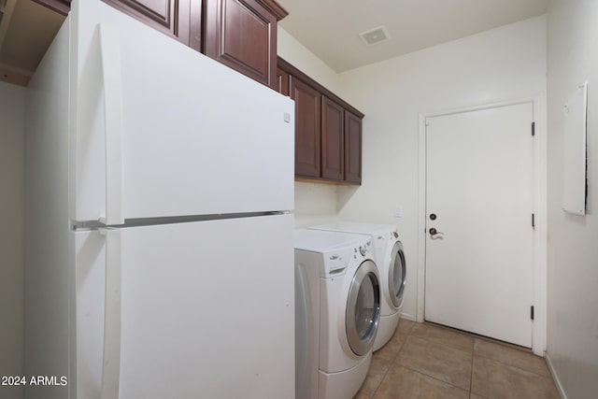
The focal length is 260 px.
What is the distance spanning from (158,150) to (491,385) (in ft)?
8.02

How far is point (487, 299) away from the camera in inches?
91.7

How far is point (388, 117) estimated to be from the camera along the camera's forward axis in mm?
2865

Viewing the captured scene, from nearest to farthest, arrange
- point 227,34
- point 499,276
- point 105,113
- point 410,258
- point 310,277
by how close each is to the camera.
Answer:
point 105,113, point 227,34, point 310,277, point 499,276, point 410,258

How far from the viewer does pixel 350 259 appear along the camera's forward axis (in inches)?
60.4

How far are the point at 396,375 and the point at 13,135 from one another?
8.47ft

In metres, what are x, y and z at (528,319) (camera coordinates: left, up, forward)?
(-1.93, -1.01, 2.16)

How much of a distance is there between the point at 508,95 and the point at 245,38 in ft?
7.72

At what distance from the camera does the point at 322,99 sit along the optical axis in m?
2.25

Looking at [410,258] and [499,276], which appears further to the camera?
[410,258]

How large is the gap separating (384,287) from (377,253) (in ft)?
0.94

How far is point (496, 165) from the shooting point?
230 centimetres

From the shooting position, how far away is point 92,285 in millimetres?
552

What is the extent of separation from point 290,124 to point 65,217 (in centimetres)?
78

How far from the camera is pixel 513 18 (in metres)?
2.16

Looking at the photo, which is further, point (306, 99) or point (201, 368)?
point (306, 99)

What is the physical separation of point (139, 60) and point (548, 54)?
9.58 feet

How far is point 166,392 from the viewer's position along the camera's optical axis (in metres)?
0.65

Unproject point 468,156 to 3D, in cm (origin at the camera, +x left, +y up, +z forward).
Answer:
(-161, 41, 243)

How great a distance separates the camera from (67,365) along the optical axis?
588mm

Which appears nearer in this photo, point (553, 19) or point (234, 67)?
point (234, 67)

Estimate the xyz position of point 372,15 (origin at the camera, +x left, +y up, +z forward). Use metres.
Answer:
(-0.61, 1.54, 2.14)

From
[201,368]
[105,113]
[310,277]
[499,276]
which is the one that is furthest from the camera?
[499,276]
